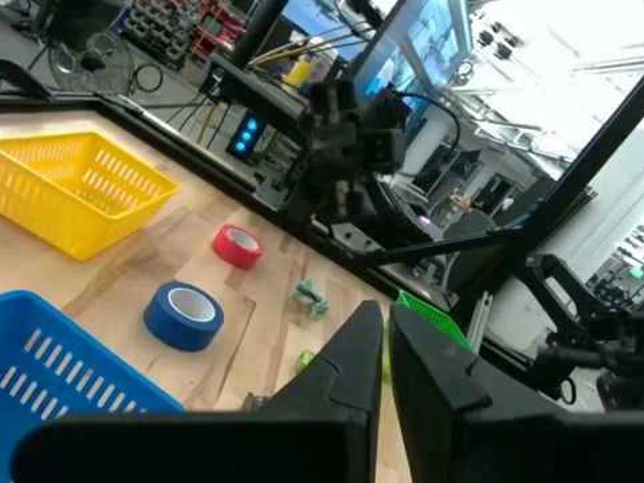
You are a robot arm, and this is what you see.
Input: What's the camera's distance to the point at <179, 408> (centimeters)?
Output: The depth is 25.8 cm.
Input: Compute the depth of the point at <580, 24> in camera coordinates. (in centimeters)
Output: Roughly 371.4 cm from the viewpoint.
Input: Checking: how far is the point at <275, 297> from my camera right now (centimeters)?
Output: 61.2 cm.
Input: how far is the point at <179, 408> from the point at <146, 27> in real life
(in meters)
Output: About 3.870 m, straight-line.
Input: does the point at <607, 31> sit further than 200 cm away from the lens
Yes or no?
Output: Yes
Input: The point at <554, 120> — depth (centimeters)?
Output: Roughly 415.3 cm from the viewpoint.
